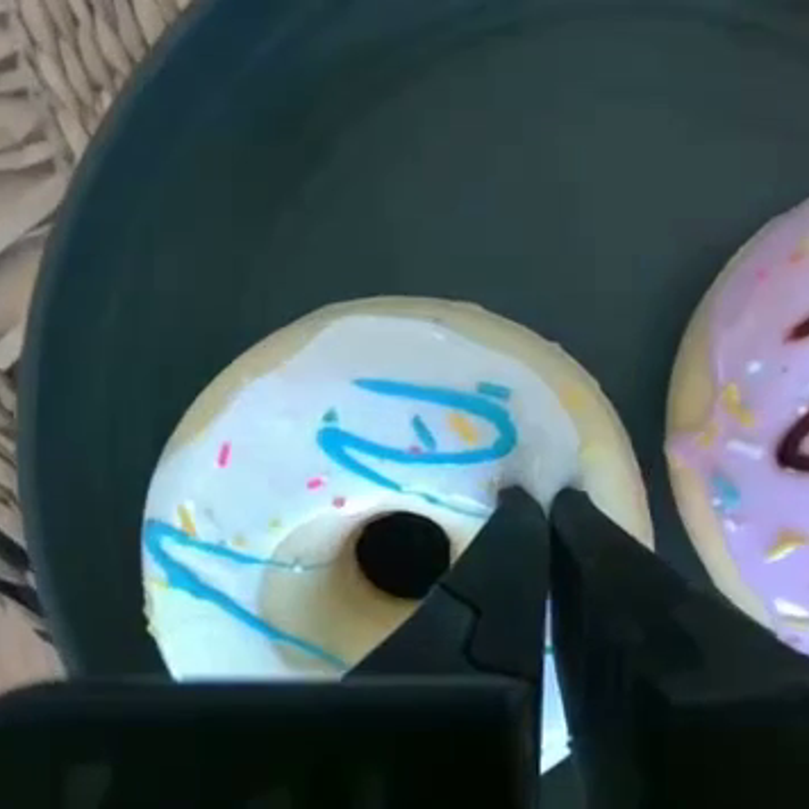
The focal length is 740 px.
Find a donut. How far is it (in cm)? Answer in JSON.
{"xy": [403, 405], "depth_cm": 10.8}
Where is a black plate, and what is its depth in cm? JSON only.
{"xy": [523, 157], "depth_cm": 12.7}
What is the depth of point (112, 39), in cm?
13.6
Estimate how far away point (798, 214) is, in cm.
11.0
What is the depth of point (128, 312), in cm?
12.0
